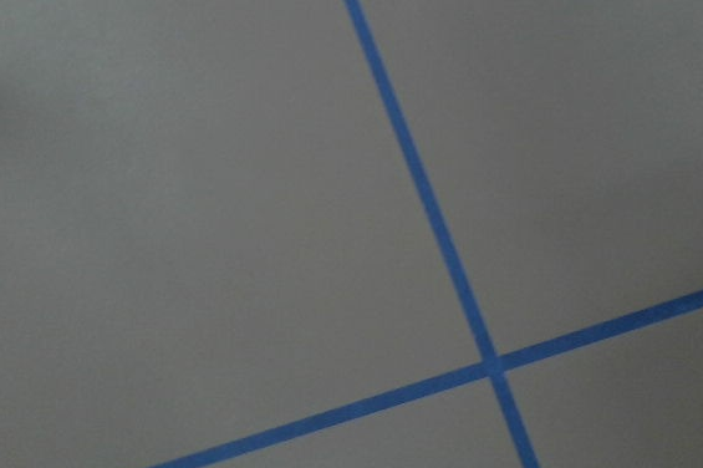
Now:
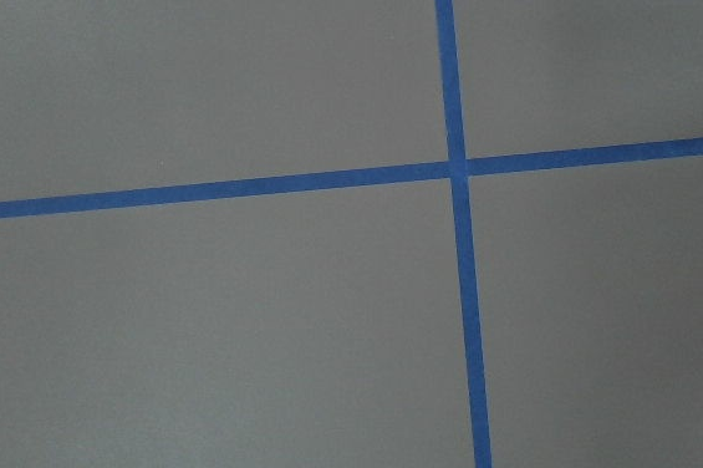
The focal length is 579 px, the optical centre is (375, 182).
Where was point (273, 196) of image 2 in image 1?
[334, 427]
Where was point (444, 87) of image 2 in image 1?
[462, 296]
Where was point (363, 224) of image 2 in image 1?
[421, 437]
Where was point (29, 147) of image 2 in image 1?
[119, 427]
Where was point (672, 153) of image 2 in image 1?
[685, 309]
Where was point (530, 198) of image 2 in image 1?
[567, 380]
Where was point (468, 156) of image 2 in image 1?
[499, 353]
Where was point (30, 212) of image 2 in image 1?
out of view
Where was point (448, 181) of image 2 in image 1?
[488, 380]
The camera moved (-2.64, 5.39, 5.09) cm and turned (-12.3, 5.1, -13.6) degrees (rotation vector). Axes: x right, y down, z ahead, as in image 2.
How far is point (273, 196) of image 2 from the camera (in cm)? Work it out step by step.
In image 1: (334, 427)
Lens distortion: small
With the camera's turn undone = (334, 427) rotated by (12.3, -5.1, 13.6) degrees = (246, 273)
Shift in y = 273 - 196 = 77 px
Pixels from centre = 273 - 182 = 91 px
Depth = (focal length * move down - pixels from centre * move ahead) / shift = (579 * 5.39 - 91 * 5.09) / 77 = (3120.81 - 463.19) / 77 = 2657.62 / 77 = 34.5 cm
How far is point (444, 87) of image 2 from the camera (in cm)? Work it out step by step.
In image 1: (462, 296)
Lens distortion: small
With the camera's turn undone = (462, 296) rotated by (12.3, -5.1, 13.6) degrees = (395, 182)
Shift in y = 182 - 87 = 95 px
Pixels from centre = 182 - 182 = 0 px
Depth = (focal length * move down - pixels from centre * move ahead) / shift = (579 * 5.39 - 0 * 5.09) / 95 = (3120.81 - 0) / 95 = 3120.81 / 95 = 32.9 cm
